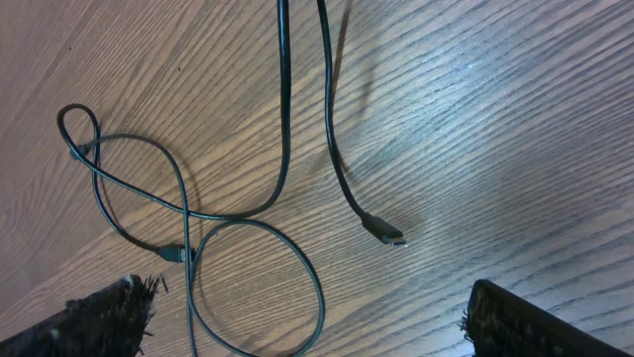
What's the z-distance of the point at (23, 51) from the camera? Reply in plain English.

The point at (23, 51) is at a depth of 40.7 cm.

Okay, how far behind the point at (623, 144) does the point at (223, 267) sit? Reply in plain English.

The extra depth of the point at (223, 267) over the point at (623, 144) is 12.9 cm.

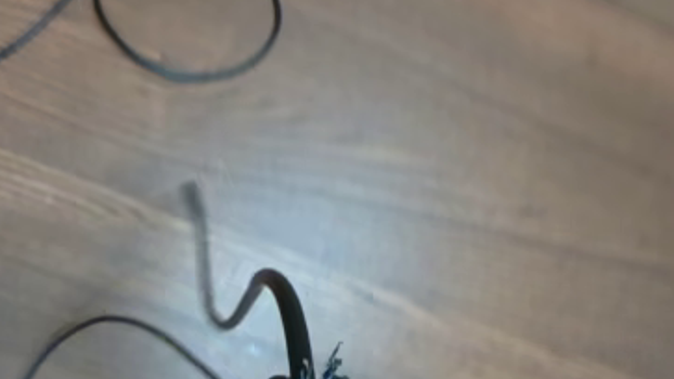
What's the z-distance of the point at (474, 192) from the camera? Reply in plain English.

The point at (474, 192) is at a depth of 56.1 cm.

Okay, how far behind the point at (78, 339) does the point at (524, 171) sit? Reply in plain English.

The extra depth of the point at (524, 171) over the point at (78, 339) is 14.5 cm.

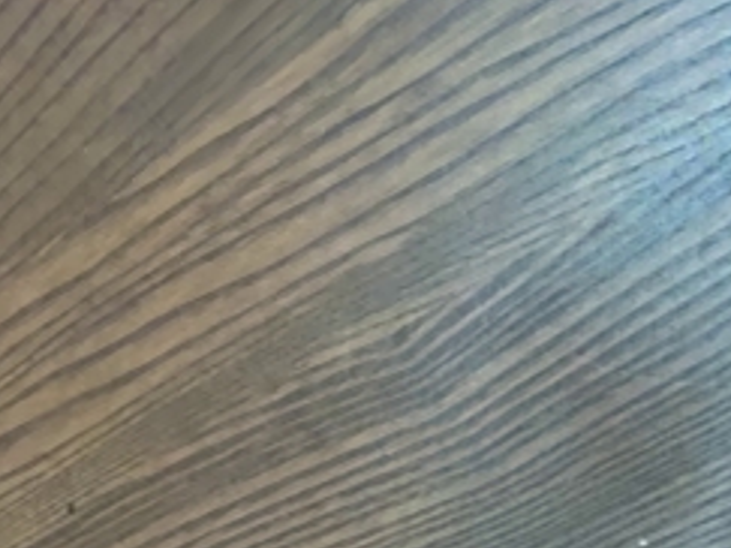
What's the z-distance of the point at (224, 239) from the camera? Reply in plain English.

The point at (224, 239) is at a depth of 26.1 cm.

Okay, how far behind the point at (717, 407) does the point at (64, 64) sit? Reply in plain English.

The extra depth of the point at (64, 64) over the point at (717, 407) is 7.4 cm.

